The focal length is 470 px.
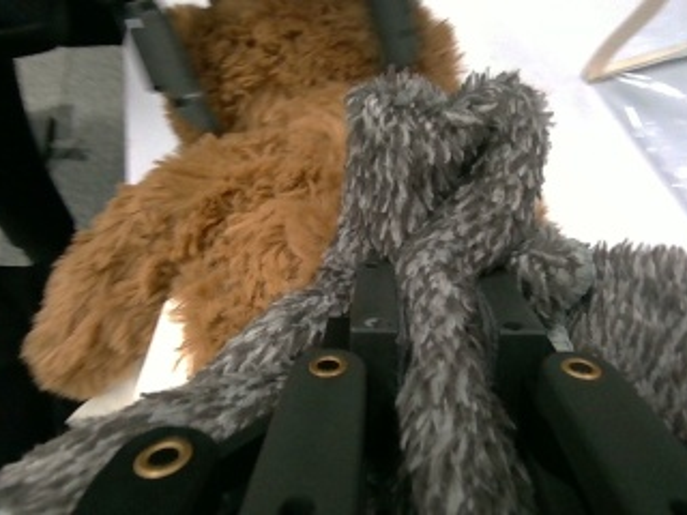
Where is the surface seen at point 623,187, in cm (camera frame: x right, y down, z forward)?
(16.0, -4.0, 25.3)

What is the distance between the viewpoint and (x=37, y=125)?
1.349m

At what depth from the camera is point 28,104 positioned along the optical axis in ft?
4.672

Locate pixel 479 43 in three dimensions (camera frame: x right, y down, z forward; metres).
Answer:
(0.099, -0.155, 0.330)

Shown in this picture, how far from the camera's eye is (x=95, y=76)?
4.814 ft

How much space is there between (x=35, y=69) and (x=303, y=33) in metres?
1.708

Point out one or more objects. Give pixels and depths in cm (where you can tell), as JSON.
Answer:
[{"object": "grey scarf", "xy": [441, 138], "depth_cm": 10.1}, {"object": "bear", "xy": [237, 204]}]

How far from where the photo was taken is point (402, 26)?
148 millimetres

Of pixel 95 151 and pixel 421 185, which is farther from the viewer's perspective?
pixel 95 151

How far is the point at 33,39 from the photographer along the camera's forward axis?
0.340 m

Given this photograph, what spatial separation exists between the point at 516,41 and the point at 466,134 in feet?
0.914

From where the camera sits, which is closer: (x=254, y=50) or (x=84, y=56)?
(x=254, y=50)

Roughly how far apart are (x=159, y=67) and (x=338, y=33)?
0.209 feet

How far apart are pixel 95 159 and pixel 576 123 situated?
50.88 inches

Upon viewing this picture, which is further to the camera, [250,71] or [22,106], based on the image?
[22,106]

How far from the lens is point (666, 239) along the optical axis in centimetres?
23.3

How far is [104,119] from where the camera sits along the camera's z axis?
53.70 inches

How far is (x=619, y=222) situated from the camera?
242 millimetres
